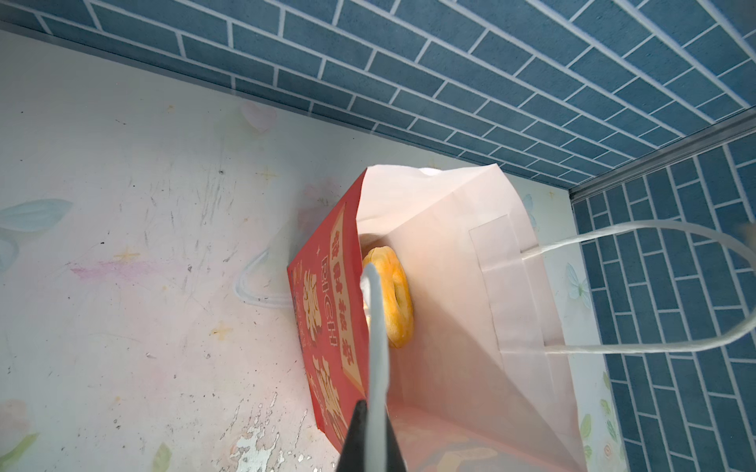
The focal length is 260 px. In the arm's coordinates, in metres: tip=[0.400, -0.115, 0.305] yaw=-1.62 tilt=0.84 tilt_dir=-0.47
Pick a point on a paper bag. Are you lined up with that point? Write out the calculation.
Paper bag: at (492, 340)
Spot straight below the gripper: (273, 359)
Gap right in the picture ≈ 0.153 m
Gap up in the picture ≈ 0.022 m
Picture right, in the arm's axes = (cos(yaw), sin(yaw)) = (cos(-1.62), sin(-1.62)) = (-0.049, -0.999)
Picture up, in the arm's axes = (-sin(yaw), cos(yaw)) = (0.999, -0.049)
Move = gap right × picture right + gap up × picture up = 0.153 × (-0.049, -0.999) + 0.022 × (0.999, -0.049) = (0.014, -0.154) m
New position = tip + move = (0.400, -0.115) + (0.014, -0.154) = (0.414, -0.269) m
Length of the move = √(0.014² + (-0.154)²) = 0.155 m
Lined up (within 0.02 m)? 0.155 ≥ 0.02, so no
